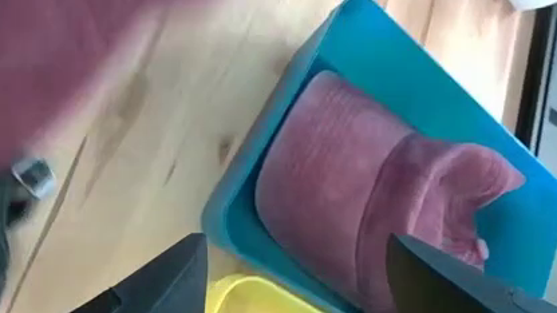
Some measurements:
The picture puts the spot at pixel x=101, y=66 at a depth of 27.1 cm.
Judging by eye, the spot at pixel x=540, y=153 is 43.1 cm from the camera.
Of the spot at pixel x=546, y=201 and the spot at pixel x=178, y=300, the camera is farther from the spot at pixel x=546, y=201.
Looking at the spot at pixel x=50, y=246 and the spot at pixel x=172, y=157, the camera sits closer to the spot at pixel x=50, y=246.
